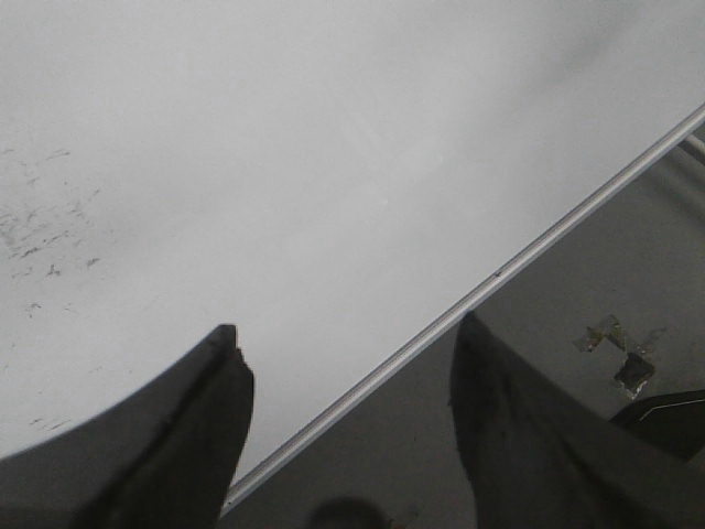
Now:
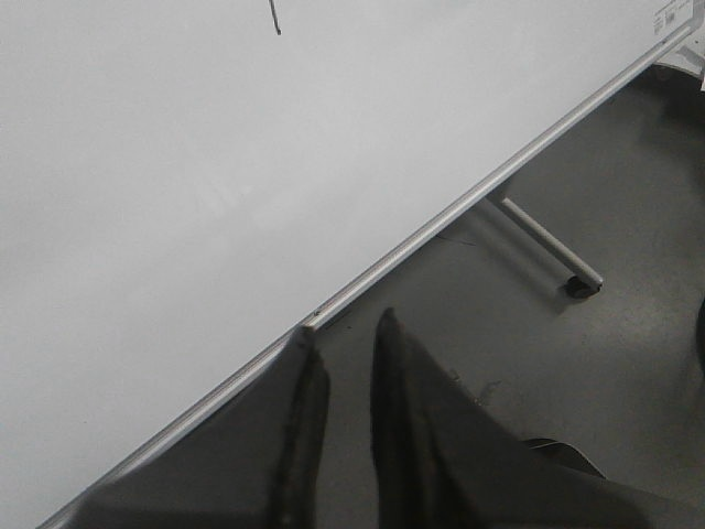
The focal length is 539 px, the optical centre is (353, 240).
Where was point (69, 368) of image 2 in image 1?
[287, 330]
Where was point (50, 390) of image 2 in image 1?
[272, 349]
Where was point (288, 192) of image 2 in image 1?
[473, 156]
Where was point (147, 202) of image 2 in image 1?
[347, 178]
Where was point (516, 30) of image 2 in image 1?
out of view
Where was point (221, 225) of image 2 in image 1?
[411, 194]
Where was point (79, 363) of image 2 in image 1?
[295, 325]
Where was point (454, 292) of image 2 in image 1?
[613, 233]
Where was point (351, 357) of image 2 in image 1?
[501, 301]
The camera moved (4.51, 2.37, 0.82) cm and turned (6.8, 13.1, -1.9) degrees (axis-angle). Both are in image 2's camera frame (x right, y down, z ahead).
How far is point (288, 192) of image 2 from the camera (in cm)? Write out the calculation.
Same point in image 1: (473, 156)
Lens distortion: small
Without the rotation = (473, 156) rotated by (-6.8, -13.1, 1.9) degrees = (349, 224)
Disparity in x = 349 - 288 = 61 px
Pixels from centre = 349 - 353 = -4 px
Depth = (focal length * move right - pixels from centre * move ahead) / disparity = (539 * 4.51 - (-4) * 0.82) / 61 = (2430.89 - (-3.28)) / 61 = 2434.17 / 61 = 39.9 cm
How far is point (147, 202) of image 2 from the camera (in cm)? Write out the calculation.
Same point in image 1: (347, 178)
Lens distortion: small
Without the rotation = (347, 178) rotated by (-6.8, -13.1, 1.9) degrees = (223, 239)
Disparity in x = 223 - 147 = 76 px
Pixels from centre = 223 - 353 = -130 px
Depth = (focal length * move right - pixels from centre * move ahead) / disparity = (539 * 4.51 - (-130) * 0.82) / 76 = (2430.89 - (-106.6)) / 76 = 2537.49 / 76 = 33.4 cm
